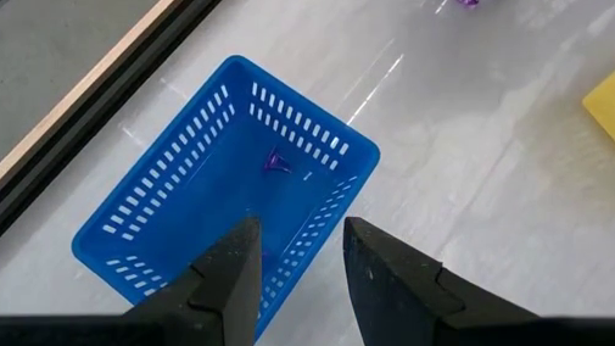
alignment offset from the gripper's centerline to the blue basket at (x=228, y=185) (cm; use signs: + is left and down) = [+3.9, +5.5]
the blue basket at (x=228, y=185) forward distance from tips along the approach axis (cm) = 16.4
